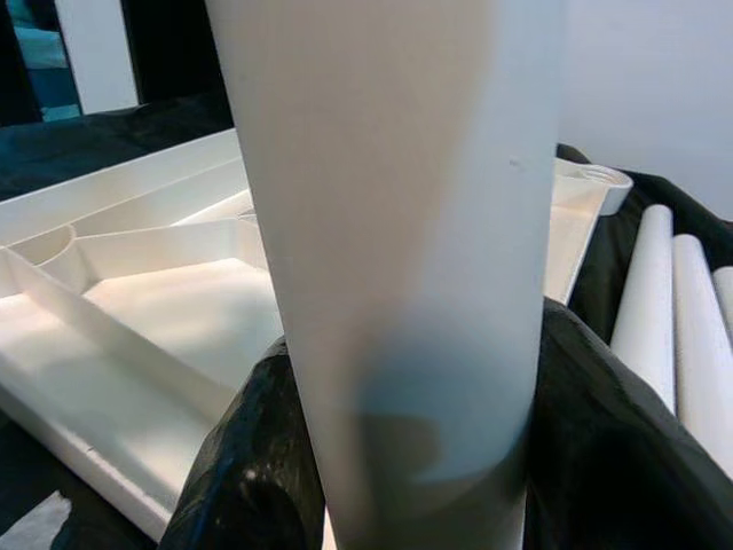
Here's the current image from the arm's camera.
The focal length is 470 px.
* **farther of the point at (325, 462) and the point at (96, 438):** the point at (96, 438)
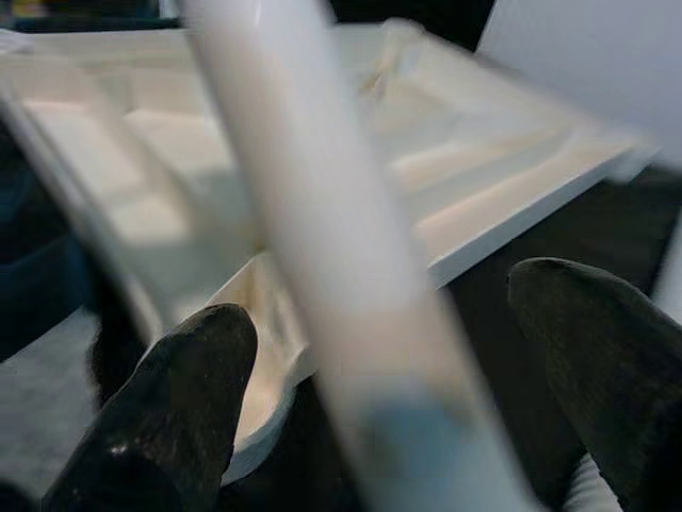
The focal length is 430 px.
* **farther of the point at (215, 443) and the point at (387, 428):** the point at (387, 428)
